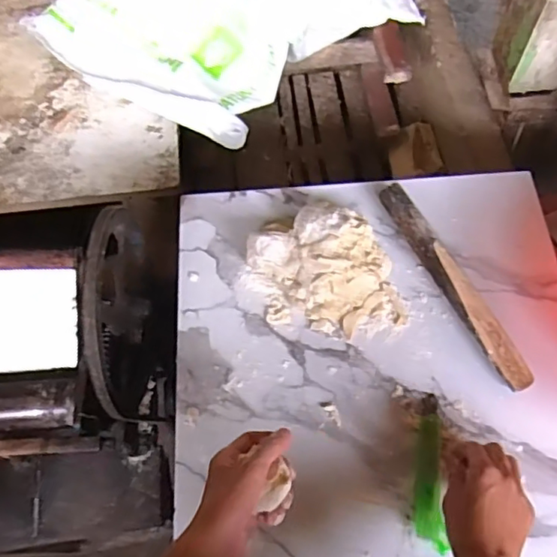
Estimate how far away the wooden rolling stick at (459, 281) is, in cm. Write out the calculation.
Edge pixels: (385, 186), (527, 387)
Real span ≈ 30.6 cm
Span in pixels = √((527 - 385)² + (387 - 186)²) = 246 px
Focal length ≈ 580 px
Distance from the camera = focal length × real span / span in pixels = 580 × 30.6 / 246 = 72.1 cm
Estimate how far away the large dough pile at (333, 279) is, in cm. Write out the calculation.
Edge pixels: (241, 274), (391, 273)
Real span ≈ 18.6 cm
Span in pixels = √((391 - 241)² + (274 - 273)²) = 150 px
Distance from the camera = focal length × real span / span in pixels = 580 × 18.6 / 150 = 71.9 cm
